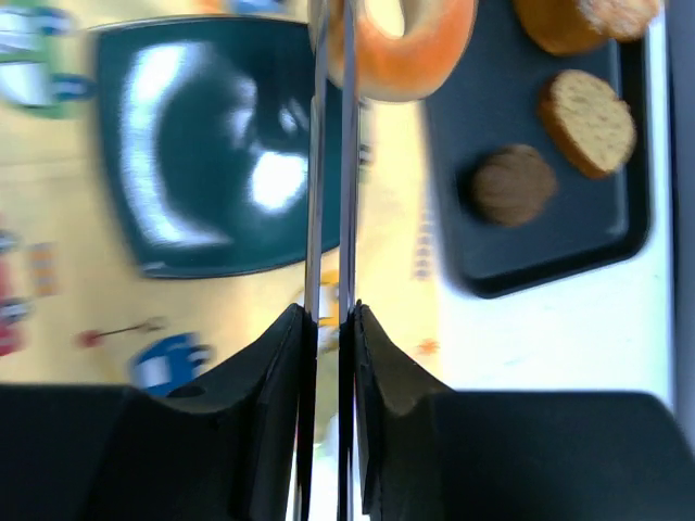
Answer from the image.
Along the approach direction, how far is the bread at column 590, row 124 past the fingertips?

Projected onto the approach axis, the distance from the fingertips to the bread at column 590, row 124 comes to 282 mm.

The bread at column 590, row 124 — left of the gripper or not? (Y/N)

N

